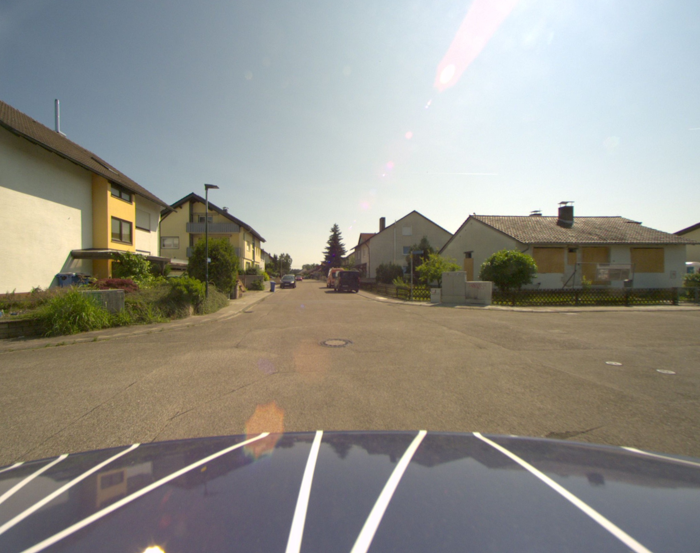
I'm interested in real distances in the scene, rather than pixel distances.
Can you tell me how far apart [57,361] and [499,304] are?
16.1 meters

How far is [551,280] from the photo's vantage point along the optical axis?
2073 centimetres

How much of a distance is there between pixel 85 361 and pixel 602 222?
31.8 m

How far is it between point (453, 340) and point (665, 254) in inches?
910

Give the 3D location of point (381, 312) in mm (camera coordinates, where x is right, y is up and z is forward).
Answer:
(1245, -1528, 12961)

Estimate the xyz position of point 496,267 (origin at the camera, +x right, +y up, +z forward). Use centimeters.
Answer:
(801, 47, 1797)

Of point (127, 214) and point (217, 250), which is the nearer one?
point (217, 250)

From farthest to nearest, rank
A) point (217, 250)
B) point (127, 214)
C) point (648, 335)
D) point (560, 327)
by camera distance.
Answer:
1. point (127, 214)
2. point (217, 250)
3. point (560, 327)
4. point (648, 335)

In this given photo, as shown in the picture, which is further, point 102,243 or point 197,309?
point 102,243

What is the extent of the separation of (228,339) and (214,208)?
29.4 meters

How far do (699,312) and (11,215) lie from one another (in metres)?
27.6

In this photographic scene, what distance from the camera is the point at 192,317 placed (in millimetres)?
10822

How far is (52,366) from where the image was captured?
210 inches

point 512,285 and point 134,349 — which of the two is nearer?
point 134,349

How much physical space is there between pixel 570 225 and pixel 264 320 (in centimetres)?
2364

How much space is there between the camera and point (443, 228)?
4304 cm

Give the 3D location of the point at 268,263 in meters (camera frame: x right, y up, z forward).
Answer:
(-20.90, 3.08, 75.13)

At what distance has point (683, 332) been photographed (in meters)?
9.28

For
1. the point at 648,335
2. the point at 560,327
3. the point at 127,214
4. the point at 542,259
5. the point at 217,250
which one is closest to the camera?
the point at 648,335

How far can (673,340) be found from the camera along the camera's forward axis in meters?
8.29

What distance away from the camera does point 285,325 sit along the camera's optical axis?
392 inches

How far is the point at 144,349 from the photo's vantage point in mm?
6646

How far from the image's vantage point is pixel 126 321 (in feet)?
28.3
